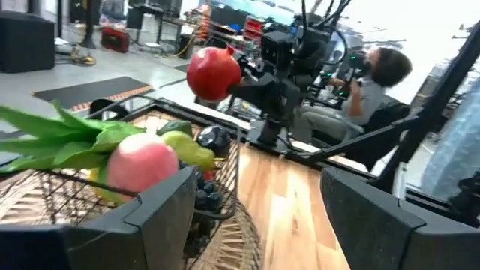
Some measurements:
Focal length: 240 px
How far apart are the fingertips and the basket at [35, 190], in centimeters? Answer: 41 centimeters
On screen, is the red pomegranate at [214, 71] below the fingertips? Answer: No
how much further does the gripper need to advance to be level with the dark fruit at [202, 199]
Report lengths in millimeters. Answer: 138 millimeters
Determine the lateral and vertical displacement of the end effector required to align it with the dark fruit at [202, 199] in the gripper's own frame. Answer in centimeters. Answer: 5 centimeters left, then 11 centimeters down
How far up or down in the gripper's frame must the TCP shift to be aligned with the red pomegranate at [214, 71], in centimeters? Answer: 3 centimeters up
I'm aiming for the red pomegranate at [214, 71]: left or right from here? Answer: Left
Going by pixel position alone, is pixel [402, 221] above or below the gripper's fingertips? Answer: Below
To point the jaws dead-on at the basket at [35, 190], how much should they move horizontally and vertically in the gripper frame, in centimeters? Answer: 32 centimeters left, then 14 centimeters down
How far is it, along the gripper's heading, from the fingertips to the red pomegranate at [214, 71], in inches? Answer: 9 inches
